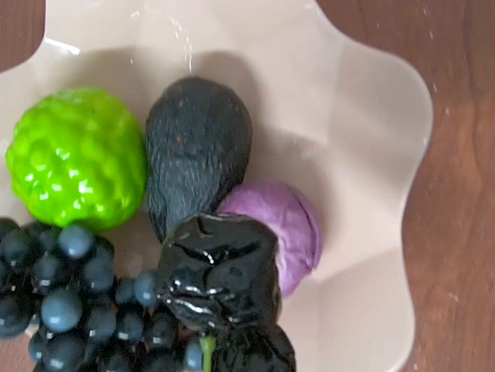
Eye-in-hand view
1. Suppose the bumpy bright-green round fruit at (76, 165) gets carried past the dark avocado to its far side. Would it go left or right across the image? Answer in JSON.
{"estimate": "right"}
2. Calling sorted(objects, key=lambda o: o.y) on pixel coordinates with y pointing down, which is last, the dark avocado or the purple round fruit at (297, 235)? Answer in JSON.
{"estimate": "the purple round fruit"}
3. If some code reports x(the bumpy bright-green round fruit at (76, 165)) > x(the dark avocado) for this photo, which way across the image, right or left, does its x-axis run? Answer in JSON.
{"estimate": "left"}
